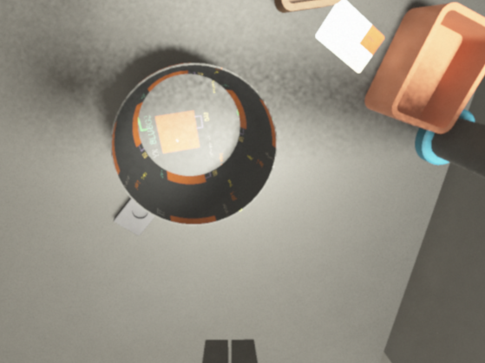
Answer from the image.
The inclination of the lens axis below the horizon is 64°.
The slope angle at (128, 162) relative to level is 82°.
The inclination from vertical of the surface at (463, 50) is 0°.
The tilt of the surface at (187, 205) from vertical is 6°.
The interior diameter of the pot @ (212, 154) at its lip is 174 millimeters.
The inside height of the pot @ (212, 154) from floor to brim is 116 millimeters.
